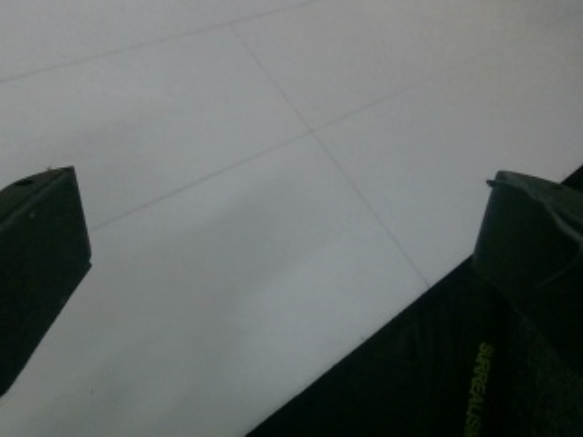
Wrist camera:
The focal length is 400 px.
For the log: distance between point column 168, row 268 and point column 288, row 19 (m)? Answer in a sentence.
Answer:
The actual distance between point column 168, row 268 and point column 288, row 19 is close to 0.192 m.
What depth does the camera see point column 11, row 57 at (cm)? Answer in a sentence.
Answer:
The range from the camera to point column 11, row 57 is 18.9 cm.
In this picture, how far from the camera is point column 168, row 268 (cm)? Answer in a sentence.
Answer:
Looking through the camera, point column 168, row 268 is about 17.1 cm away.
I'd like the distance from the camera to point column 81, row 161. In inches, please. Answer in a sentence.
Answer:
Along the camera's viewing axis, point column 81, row 161 is 7.0 in out.
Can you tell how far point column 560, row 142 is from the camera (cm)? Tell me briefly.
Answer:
The depth of point column 560, row 142 is 30.0 cm.
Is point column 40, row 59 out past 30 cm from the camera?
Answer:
nope
